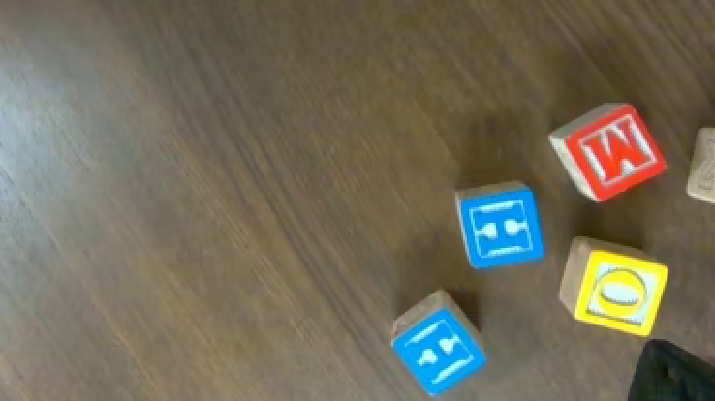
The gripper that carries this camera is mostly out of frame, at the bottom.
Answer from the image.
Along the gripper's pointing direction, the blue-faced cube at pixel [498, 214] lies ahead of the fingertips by 15.7 cm.
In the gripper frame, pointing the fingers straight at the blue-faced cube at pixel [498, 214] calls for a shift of 9.1 cm to the right and 6.0 cm down.
